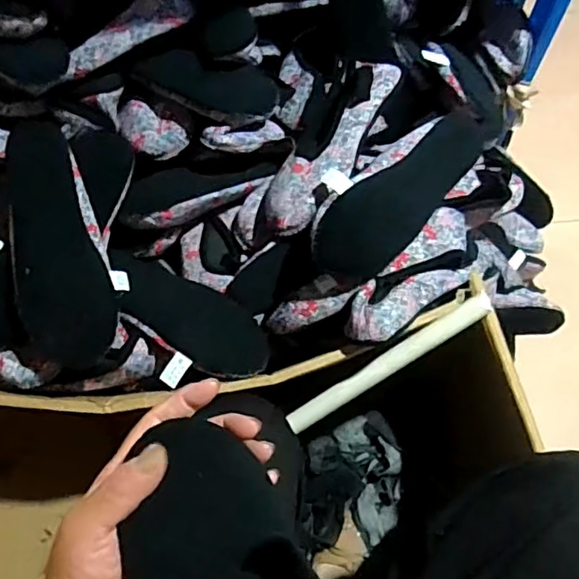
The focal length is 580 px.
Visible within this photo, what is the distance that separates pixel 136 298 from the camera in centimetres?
78.2

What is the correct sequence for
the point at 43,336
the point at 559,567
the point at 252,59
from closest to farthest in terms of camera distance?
the point at 559,567 < the point at 43,336 < the point at 252,59

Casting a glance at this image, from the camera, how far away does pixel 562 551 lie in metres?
0.42

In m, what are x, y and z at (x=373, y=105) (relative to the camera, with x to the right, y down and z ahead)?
(0.101, -0.221, 0.701)

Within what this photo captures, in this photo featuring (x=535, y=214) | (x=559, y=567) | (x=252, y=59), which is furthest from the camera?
(x=535, y=214)

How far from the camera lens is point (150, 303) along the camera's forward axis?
0.79 m

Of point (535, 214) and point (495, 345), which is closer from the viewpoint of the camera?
point (495, 345)

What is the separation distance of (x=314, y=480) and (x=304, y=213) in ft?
1.21

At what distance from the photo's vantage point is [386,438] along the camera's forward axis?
80.6 centimetres

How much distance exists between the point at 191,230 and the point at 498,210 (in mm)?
400

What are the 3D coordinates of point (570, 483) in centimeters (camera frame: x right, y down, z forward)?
(21.6, 14.9, 44.7)

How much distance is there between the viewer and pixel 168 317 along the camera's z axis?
2.616 feet

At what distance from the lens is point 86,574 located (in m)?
0.30

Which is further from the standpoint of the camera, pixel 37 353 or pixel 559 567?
pixel 37 353

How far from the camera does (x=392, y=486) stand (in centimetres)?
78.7

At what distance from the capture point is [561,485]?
0.45 m

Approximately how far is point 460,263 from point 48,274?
0.45 meters

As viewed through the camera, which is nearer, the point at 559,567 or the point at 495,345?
the point at 559,567

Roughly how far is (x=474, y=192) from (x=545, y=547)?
447 mm

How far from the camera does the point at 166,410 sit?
1.160 ft

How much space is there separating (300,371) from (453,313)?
0.18 metres

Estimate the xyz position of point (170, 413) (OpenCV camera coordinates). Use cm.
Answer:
(-7.2, 7.5, 35.2)

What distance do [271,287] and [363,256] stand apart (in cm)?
11.4
